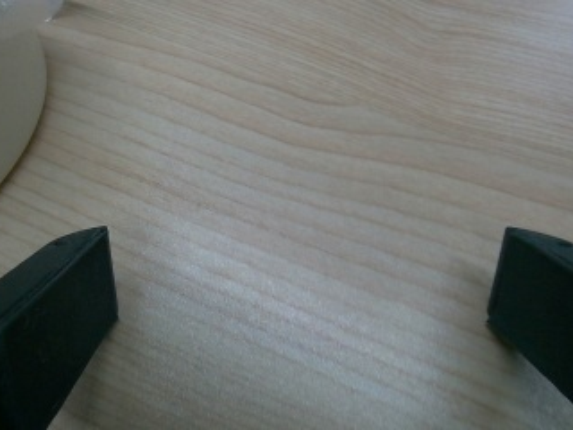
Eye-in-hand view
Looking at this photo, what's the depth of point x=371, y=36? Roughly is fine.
14 cm
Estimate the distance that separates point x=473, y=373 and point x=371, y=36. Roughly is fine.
11 cm
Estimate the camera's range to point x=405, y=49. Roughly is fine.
14 cm
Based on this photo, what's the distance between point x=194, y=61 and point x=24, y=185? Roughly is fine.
7 cm
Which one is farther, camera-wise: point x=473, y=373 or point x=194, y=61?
point x=194, y=61
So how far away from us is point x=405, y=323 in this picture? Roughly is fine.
10 cm
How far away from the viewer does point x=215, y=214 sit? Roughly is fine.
11 cm
